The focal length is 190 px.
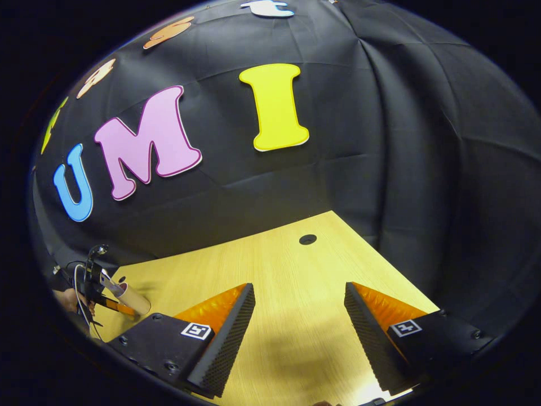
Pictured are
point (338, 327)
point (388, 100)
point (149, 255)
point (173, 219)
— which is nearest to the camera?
point (338, 327)

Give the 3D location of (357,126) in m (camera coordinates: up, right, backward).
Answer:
(0.272, 0.258, -0.462)

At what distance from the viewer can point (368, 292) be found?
104 millimetres

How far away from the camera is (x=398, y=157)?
421 millimetres

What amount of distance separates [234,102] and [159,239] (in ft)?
1.907

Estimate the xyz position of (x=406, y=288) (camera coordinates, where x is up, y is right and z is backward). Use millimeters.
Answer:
(-188, 255, -236)

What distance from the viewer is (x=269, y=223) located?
0.614 meters

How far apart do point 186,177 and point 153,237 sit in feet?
1.008

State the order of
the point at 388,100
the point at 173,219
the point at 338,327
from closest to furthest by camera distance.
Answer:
1. the point at 338,327
2. the point at 388,100
3. the point at 173,219

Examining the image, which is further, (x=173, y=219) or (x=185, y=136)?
(x=173, y=219)

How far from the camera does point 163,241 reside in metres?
0.585

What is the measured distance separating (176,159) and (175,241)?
0.334m

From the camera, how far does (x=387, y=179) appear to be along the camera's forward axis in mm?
476

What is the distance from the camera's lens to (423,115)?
0.998ft

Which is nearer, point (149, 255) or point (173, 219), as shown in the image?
point (173, 219)

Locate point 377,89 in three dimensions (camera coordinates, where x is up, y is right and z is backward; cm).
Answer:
(41.3, 31.8, -38.4)

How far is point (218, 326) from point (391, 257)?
0.667m

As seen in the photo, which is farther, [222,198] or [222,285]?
[222,198]

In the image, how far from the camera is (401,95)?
0.329 meters

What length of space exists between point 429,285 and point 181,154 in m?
0.976

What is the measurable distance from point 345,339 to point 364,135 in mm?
588

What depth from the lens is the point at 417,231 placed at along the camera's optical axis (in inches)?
16.93

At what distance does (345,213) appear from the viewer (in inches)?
23.94
